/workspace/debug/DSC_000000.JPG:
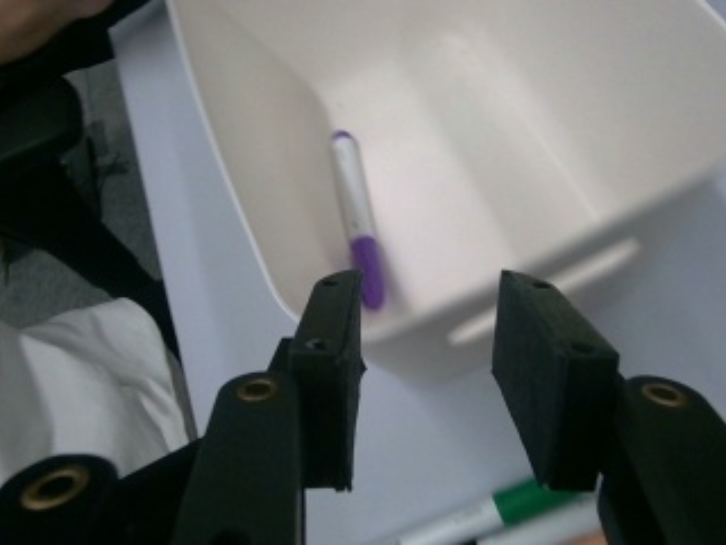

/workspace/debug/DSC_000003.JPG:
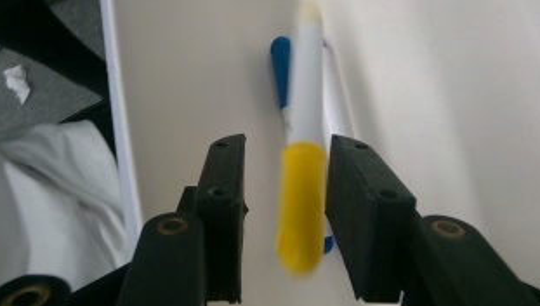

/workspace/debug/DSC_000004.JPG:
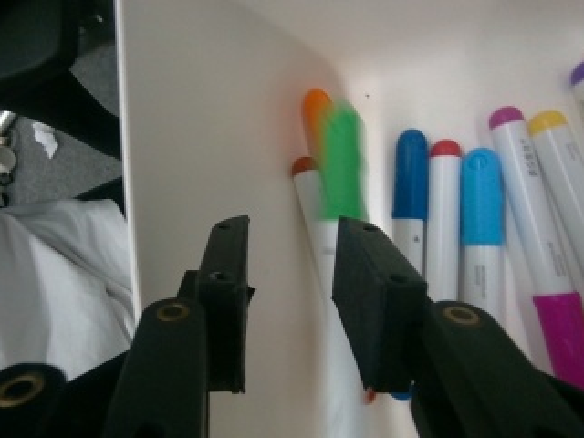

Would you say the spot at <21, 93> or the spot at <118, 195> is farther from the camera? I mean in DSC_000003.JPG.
the spot at <21, 93>
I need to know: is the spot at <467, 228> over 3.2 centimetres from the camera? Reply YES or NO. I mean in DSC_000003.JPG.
YES
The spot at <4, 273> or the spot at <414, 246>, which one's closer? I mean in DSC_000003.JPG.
the spot at <414, 246>
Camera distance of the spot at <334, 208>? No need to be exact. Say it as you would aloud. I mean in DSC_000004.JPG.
twenty-one centimetres
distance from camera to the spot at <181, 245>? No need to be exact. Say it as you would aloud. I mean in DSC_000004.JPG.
ten centimetres
